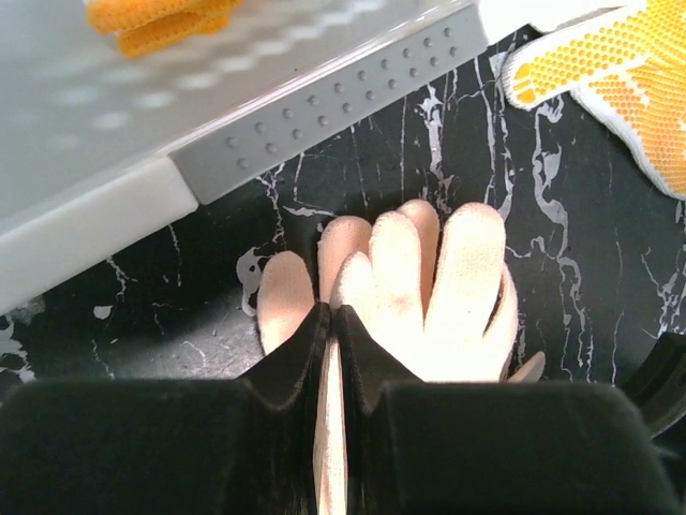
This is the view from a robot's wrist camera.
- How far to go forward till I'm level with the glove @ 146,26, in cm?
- The glove @ 146,26 is 6 cm ahead.
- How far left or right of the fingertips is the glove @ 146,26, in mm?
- My estimate is 58 mm left.
